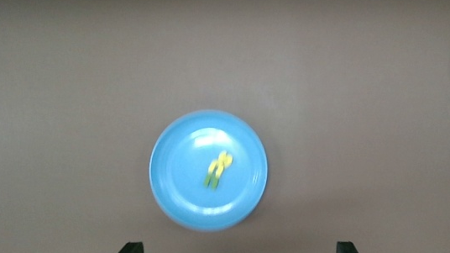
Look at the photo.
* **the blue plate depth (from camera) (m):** 0.57
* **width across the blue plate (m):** 0.20
